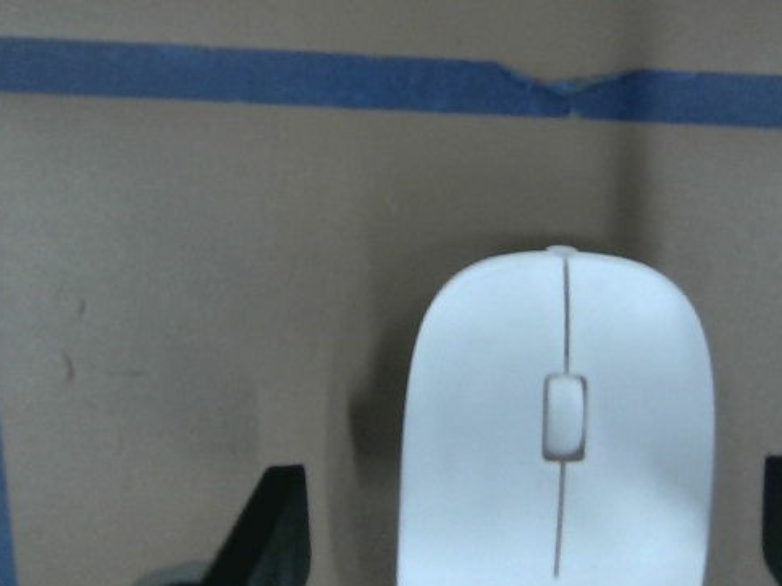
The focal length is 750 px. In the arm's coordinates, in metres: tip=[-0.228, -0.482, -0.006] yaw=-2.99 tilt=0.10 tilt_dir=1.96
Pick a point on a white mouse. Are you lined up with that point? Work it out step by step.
White mouse: at (556, 468)
Where the gripper would land: (532, 482)
Error right in the picture: about 0.002 m
Error up in the picture: about 0.015 m
Picture right, in the arm's axes = (cos(yaw), sin(yaw)) = (cos(-2.99), sin(-2.99)) = (-0.989, -0.151)
Picture up, in the arm's axes = (-sin(yaw), cos(yaw)) = (0.151, -0.989)
Move = error right * picture right + error up * picture up = 0.002 * (-0.989, -0.151) + 0.015 * (0.151, -0.989) = (0.000, -0.015) m
Target = tip + move = (-0.228, -0.482) + (0.000, -0.015) = (-0.228, -0.497) m
Length of the move = sqrt(0.000^2 + (-0.015)^2) = 0.015 m
Lined up (within 0.02 m)? 0.015 < 0.02, so yes
